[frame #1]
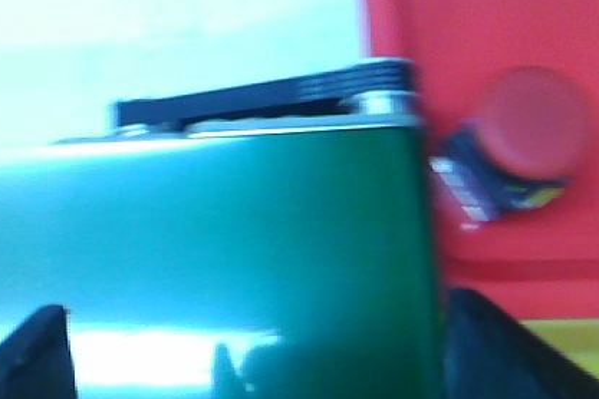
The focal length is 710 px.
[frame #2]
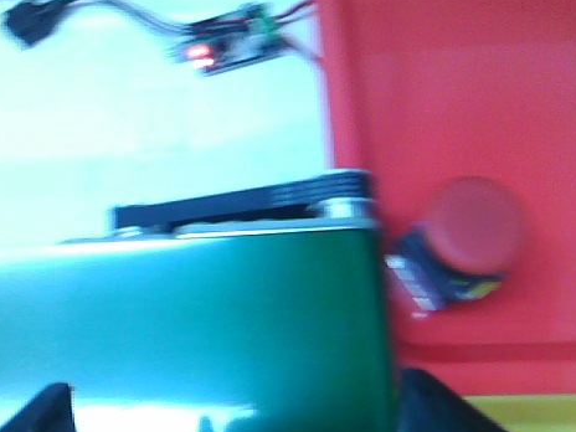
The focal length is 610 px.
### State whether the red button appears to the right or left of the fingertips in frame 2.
Right.

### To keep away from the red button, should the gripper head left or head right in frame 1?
Left.

